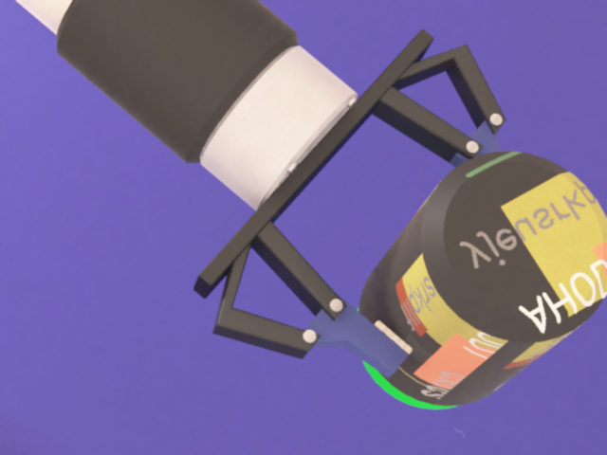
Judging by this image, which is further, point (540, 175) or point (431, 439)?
point (431, 439)

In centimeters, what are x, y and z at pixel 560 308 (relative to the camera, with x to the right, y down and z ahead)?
(8.3, 2.6, 54.0)

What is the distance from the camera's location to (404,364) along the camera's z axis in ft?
1.98

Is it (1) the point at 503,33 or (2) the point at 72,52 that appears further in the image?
(1) the point at 503,33

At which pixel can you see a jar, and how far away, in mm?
(487, 277), 539 mm

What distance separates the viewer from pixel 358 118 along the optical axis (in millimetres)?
606

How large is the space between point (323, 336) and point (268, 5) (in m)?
0.44

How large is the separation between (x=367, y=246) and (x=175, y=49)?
40.1cm

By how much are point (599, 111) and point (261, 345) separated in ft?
1.47

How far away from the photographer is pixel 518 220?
547mm

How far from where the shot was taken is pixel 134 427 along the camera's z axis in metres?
0.95

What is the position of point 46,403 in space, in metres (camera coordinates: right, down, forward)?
(-0.147, 0.101, 0.955)

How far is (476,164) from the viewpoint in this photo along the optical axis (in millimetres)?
554

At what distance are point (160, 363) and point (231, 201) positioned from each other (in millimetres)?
102

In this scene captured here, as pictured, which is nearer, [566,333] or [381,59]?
[566,333]

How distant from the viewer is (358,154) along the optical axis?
38.34 inches

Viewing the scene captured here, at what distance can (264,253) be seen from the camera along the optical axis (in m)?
0.59

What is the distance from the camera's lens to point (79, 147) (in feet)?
3.20
